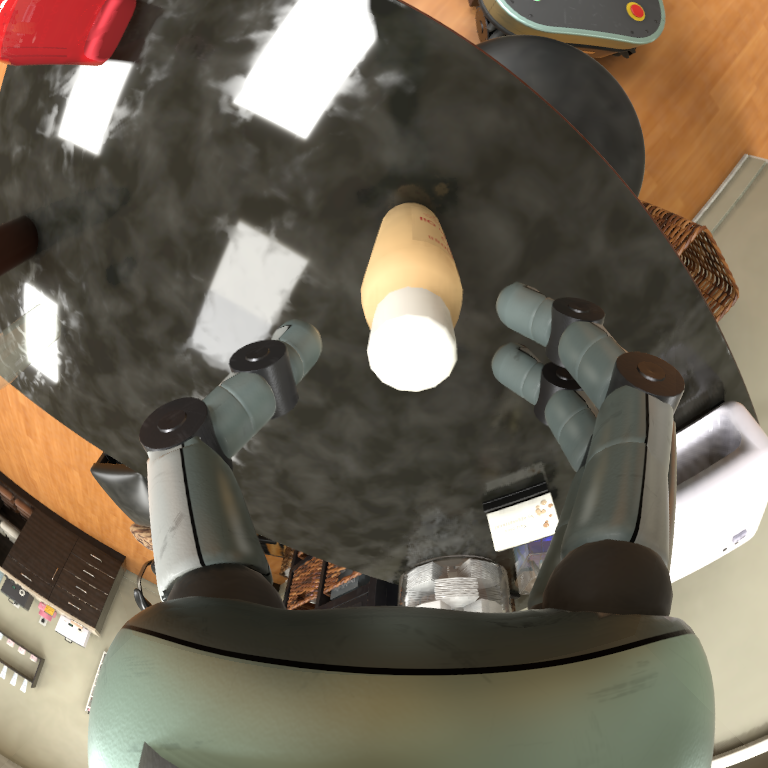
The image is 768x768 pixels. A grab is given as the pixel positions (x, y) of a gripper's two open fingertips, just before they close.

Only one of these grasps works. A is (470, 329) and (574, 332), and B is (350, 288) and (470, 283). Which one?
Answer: B

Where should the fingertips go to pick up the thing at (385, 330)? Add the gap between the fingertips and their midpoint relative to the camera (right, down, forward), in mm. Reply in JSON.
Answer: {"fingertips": [[344, 306], [479, 305]], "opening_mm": 52, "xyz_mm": [11, -30, 138]}

